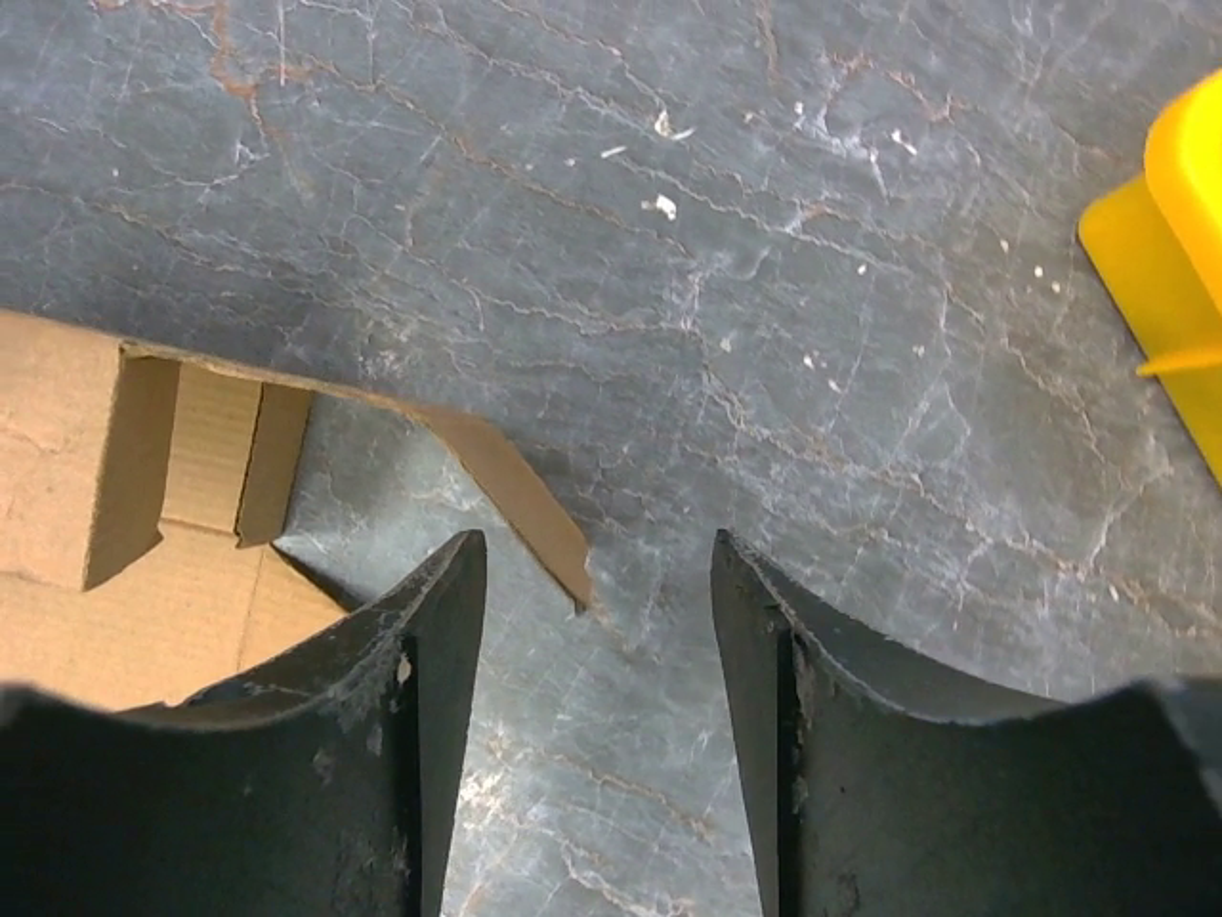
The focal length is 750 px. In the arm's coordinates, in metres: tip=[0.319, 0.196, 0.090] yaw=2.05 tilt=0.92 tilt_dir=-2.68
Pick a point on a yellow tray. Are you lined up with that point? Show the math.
Yellow tray: at (1152, 237)
Spot straight below the gripper: (593, 529)
Offset right in the picture ~ 0.150 m
Offset up in the picture ~ 0.078 m
Picture right, in the arm's axes = (cos(yaw), sin(yaw)) = (cos(2.05), sin(2.05)) = (-0.461, 0.887)
Picture up, in the arm's axes = (-sin(yaw), cos(yaw)) = (-0.887, -0.461)
Move = offset right * picture right + offset up * picture up = 0.150 * (-0.461, 0.887) + 0.078 * (-0.887, -0.461) = (-0.138, 0.097) m
Goal = tip + move = (0.319, 0.196) + (-0.138, 0.097) = (0.181, 0.293) m
Length of the move = sqrt((-0.138)**2 + 0.097**2) = 0.169 m
Lined up (within 0.02 m)? 0.169 >= 0.02, so no
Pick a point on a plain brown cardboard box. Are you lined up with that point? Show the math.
Plain brown cardboard box: at (149, 457)
Spot straight below the gripper: (593, 529)
Offset right in the picture ~ -0.095 m
Offset up in the picture ~ 0.020 m
Picture right, in the arm's axes = (cos(yaw), sin(yaw)) = (cos(2.05), sin(2.05)) = (-0.461, 0.887)
Picture up, in the arm's axes = (-sin(yaw), cos(yaw)) = (-0.887, -0.461)
Move = offset right * picture right + offset up * picture up = -0.095 * (-0.461, 0.887) + 0.020 * (-0.887, -0.461) = (0.026, -0.093) m
Goal = tip + move = (0.319, 0.196) + (0.026, -0.093) = (0.345, 0.103) m
Length of the move = sqrt(0.026**2 + (-0.093)**2) = 0.097 m
Lined up (within 0.02 m)? 0.097 >= 0.02, so no
